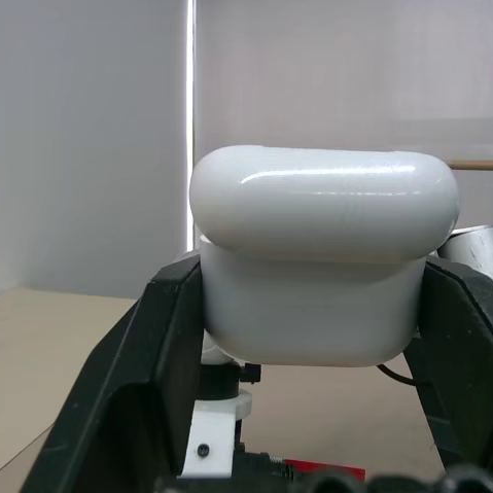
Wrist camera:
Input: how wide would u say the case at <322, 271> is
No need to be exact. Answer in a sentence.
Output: My estimate is 48 millimetres.
